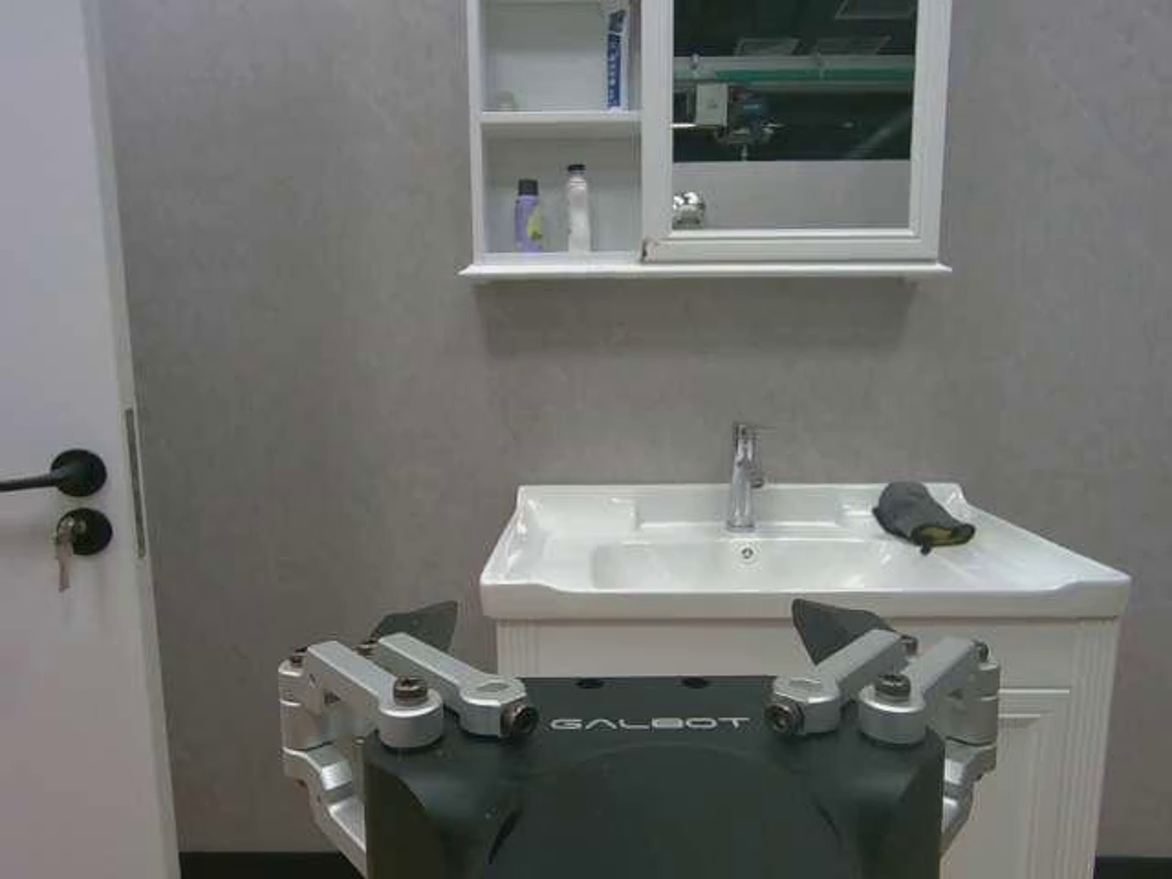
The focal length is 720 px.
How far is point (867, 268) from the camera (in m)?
1.065
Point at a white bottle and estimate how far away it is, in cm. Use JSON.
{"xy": [577, 206], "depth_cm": 114.8}
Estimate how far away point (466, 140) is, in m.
1.201
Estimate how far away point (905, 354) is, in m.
1.235
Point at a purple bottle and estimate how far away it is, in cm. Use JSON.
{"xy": [528, 218], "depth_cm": 113.9}
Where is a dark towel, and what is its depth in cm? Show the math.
Position in the image: (920, 515)
Edges: (883, 490), (948, 545)
Span in the image = √((948 − 883)² + (545 − 490)²) = 85 px
Real span ≈ 13.8 cm
Depth = focal length × real span / span in the image = 720 × 13.8 / 85 = 116.9 cm
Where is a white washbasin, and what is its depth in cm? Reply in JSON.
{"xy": [806, 574], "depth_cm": 113.1}
